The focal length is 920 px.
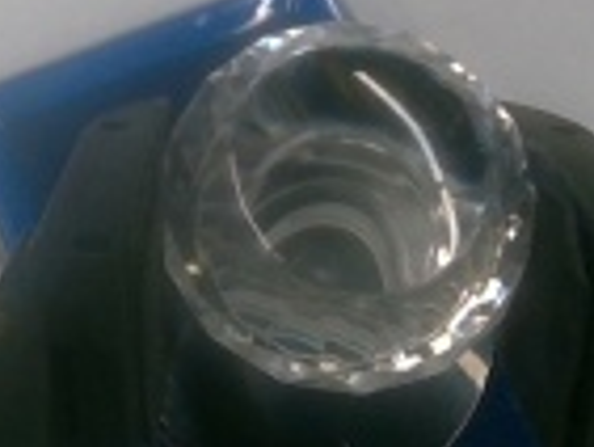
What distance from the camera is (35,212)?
0.172 meters

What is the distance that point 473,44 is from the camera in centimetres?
21.4

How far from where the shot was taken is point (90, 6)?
8.11 inches

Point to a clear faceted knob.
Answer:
[343, 204]

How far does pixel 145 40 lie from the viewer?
0.187 metres

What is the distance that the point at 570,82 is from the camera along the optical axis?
0.213 metres
